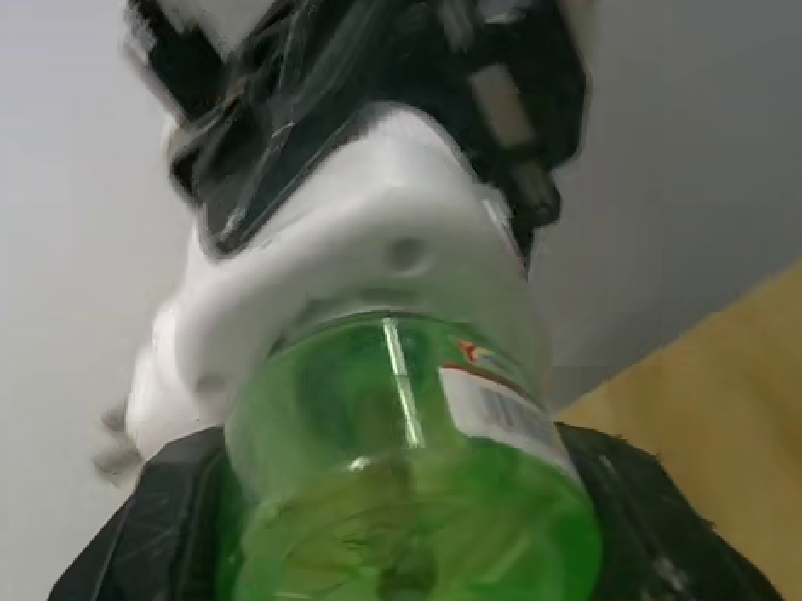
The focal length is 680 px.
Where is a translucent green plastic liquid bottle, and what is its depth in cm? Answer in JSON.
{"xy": [411, 538], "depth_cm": 7.1}
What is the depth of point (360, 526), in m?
0.070
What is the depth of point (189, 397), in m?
0.096
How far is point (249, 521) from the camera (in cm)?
6.9
